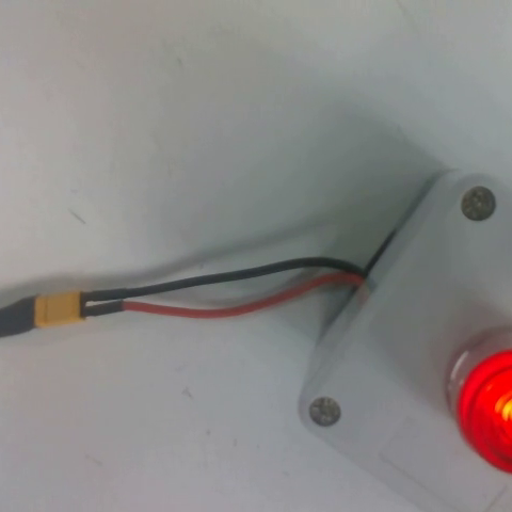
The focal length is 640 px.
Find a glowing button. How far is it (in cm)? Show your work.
Location: (495, 410)
Edge pixels: (500, 351), (500, 469)
Span in the image = 469 - 351 = 118 px
Physical span ≈ 2.5 cm
Depth = focal length × physical span / span in the image = 640 × 2.5 / 118 = 13.6 cm
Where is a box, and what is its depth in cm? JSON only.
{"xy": [415, 309], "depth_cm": 14.2}
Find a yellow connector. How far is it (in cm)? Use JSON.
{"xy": [58, 309], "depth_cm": 21.7}
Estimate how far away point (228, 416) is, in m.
0.223
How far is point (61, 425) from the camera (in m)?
0.229
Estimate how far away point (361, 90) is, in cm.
20.3
